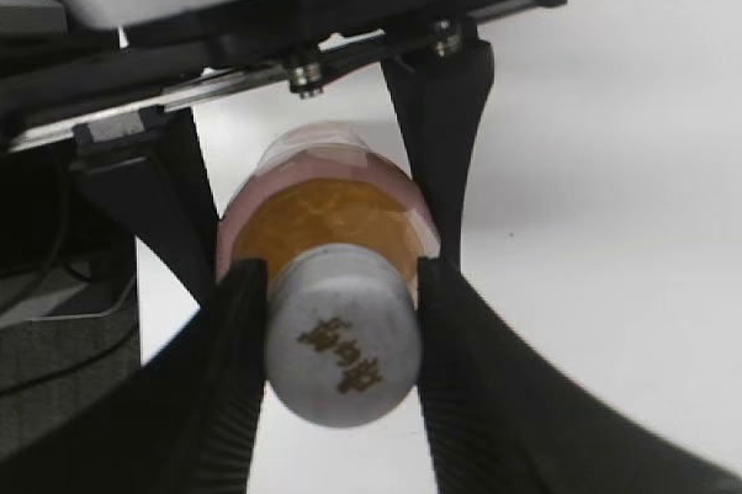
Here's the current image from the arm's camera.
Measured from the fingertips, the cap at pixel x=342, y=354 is 1.5 centimeters away.
